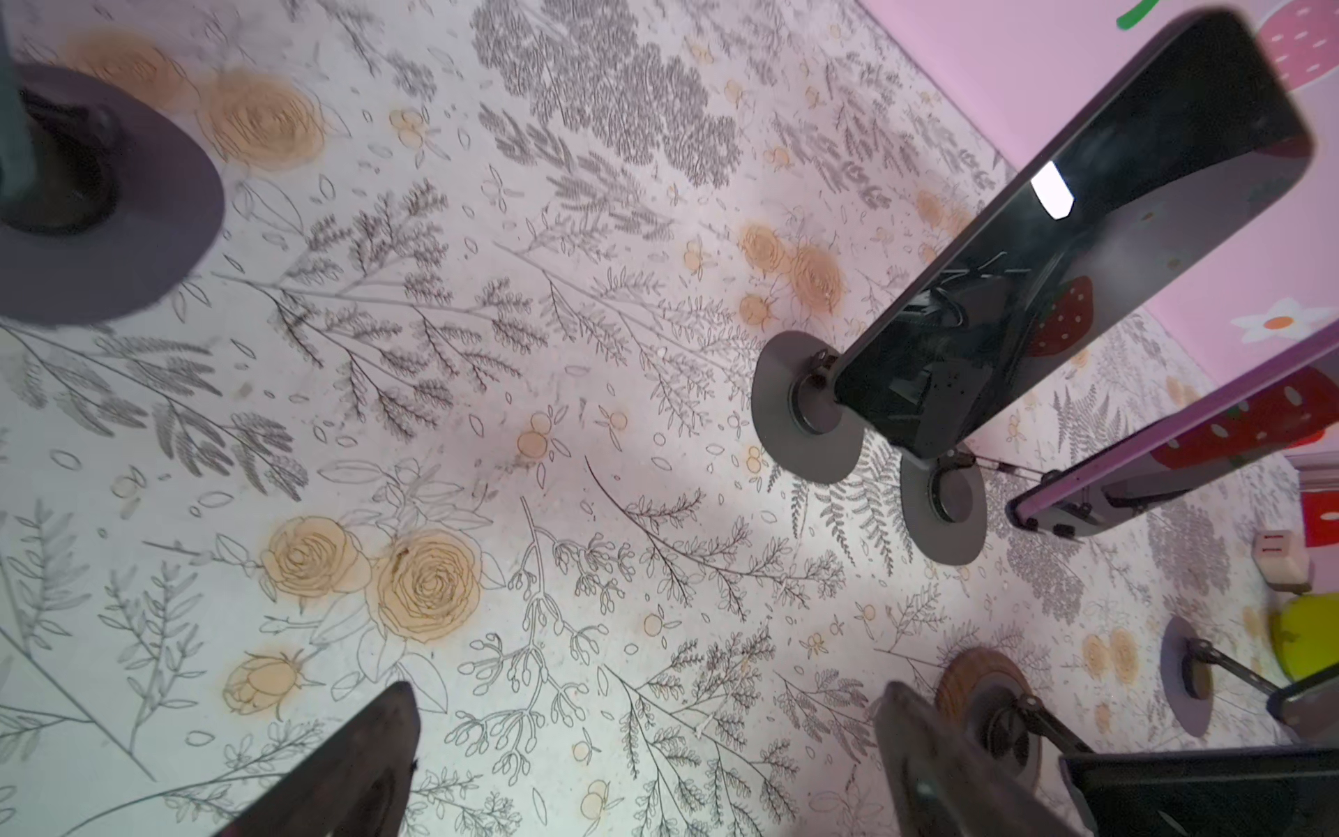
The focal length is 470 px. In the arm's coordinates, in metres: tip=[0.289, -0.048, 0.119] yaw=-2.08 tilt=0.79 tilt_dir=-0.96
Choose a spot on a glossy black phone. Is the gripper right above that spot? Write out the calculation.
Glossy black phone: pixel (1188, 146)
Going straight down, the gripper lands at: (536, 630)
Offset right in the image ≈ 0.163 m
Offset up in the image ≈ 0.144 m
Image right, in the arm's axes = (cos(yaw), sin(yaw)) = (cos(-2.08), sin(-2.08)) = (-0.487, -0.873)
Image up, in the arm's axes = (-sin(yaw), cos(yaw)) = (0.873, -0.487)
Move = offset right × image right + offset up × image up = 0.163 × (-0.487, -0.873) + 0.144 × (0.873, -0.487) = (0.046, -0.212) m
Target = tip + move = (0.289, -0.048) + (0.046, -0.212) = (0.335, -0.260) m
Distance to move = √(0.046² + (-0.212)²) = 0.217 m
Lined up (within 0.02 m)? 0.217 ≥ 0.02, so no
